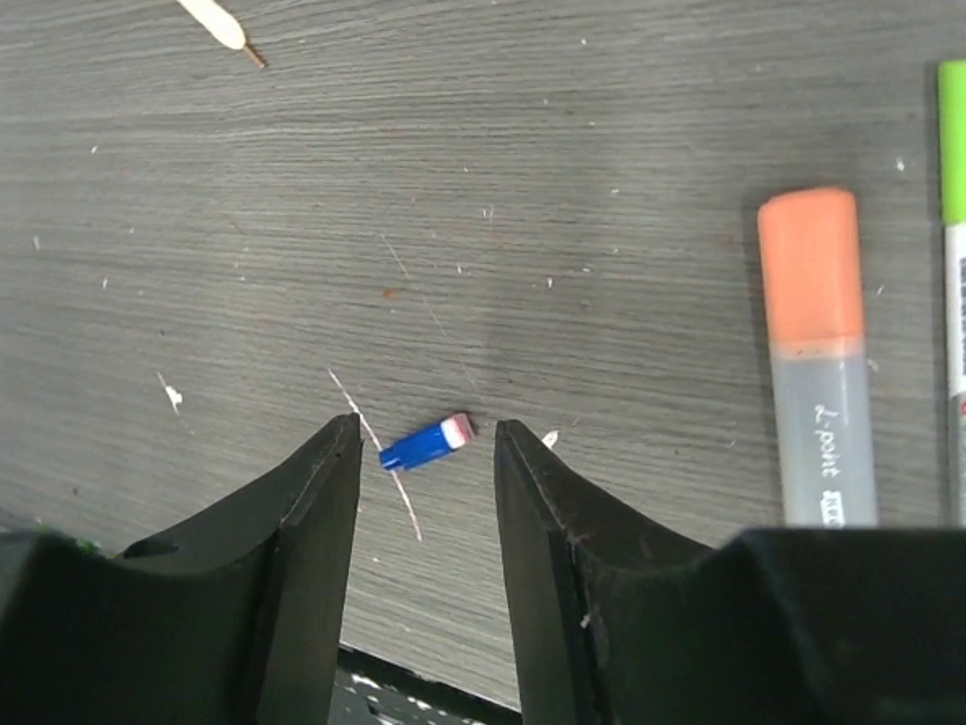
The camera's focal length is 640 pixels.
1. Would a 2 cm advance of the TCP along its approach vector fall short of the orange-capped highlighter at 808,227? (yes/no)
yes
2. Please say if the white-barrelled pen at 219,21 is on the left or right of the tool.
The answer is left.
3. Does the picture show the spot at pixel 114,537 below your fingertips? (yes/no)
Yes.
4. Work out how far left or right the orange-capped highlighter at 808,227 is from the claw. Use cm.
About 10.3 cm right, I think.
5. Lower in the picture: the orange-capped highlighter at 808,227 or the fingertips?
In the picture, the fingertips appear lower than the orange-capped highlighter at 808,227.
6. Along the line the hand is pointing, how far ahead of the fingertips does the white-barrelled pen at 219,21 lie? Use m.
0.196 m forward.
